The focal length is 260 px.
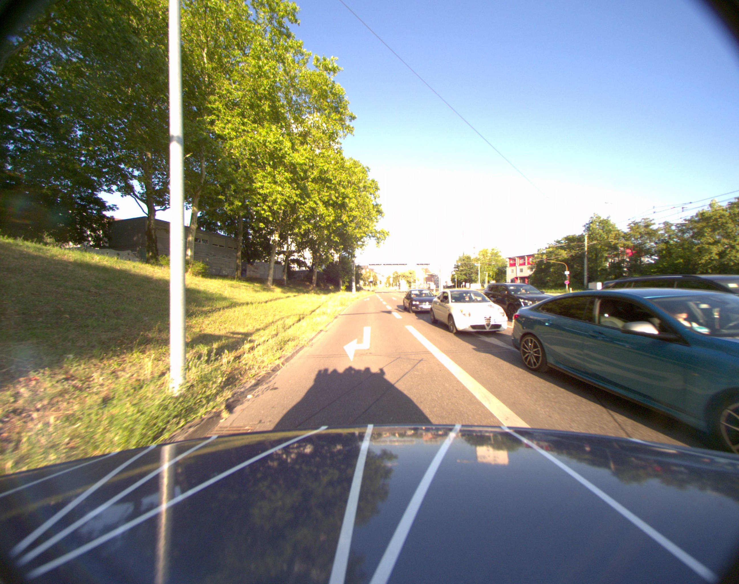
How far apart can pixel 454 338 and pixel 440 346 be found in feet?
4.84

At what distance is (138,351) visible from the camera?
5.29 m

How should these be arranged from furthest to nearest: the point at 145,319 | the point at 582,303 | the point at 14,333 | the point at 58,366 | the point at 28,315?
the point at 145,319 → the point at 28,315 → the point at 14,333 → the point at 58,366 → the point at 582,303

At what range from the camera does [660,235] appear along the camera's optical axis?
43.6m

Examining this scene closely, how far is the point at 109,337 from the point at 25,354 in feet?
4.62

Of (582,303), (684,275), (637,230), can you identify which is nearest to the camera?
(582,303)

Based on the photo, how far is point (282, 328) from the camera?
29.7 feet

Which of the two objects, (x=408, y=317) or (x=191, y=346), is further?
(x=408, y=317)

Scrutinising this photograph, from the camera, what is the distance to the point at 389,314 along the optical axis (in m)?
16.2

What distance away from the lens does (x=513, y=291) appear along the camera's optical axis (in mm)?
13998

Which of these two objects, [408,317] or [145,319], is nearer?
[145,319]

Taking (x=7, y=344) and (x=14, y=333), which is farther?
(x=14, y=333)

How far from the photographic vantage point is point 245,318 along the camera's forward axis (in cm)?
1065

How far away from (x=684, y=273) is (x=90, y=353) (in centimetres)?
5710

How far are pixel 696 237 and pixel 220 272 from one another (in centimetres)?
6237

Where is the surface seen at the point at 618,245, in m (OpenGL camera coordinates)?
(39.17, 7.71, -41.06)

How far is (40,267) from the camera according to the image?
834 centimetres

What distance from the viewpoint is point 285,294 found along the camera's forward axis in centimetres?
2466

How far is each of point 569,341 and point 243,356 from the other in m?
6.28

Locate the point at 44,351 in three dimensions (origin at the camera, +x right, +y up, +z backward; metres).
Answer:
(-5.52, -0.95, -4.39)

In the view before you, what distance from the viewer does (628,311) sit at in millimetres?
3074

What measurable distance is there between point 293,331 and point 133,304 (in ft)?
16.4

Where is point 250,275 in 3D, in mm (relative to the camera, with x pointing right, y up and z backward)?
(-17846, 2866, -38520)
